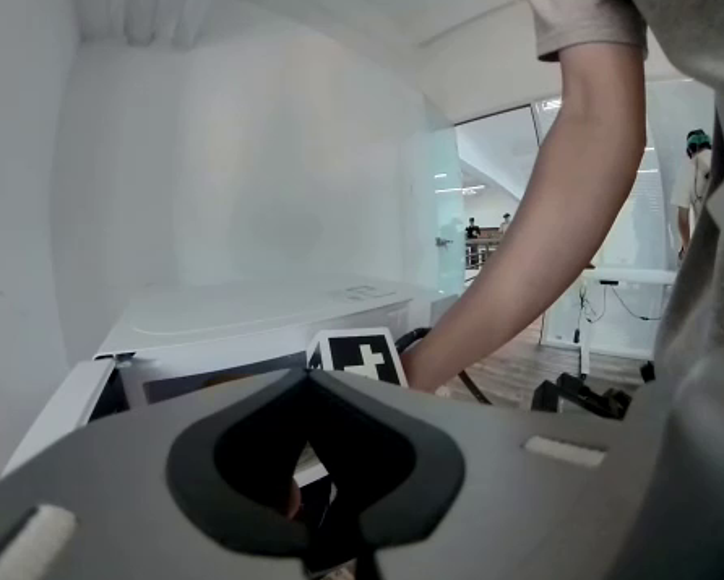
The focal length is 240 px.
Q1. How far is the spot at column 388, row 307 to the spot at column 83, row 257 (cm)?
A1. 105.0 centimeters

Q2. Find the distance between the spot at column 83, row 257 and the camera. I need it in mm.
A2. 528 millimeters

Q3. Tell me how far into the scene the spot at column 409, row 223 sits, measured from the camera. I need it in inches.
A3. 72.8 inches

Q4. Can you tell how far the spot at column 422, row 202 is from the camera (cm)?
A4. 195.6 centimeters

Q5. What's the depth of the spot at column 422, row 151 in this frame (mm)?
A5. 1912 millimeters

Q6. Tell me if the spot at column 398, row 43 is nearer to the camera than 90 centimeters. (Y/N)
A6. N

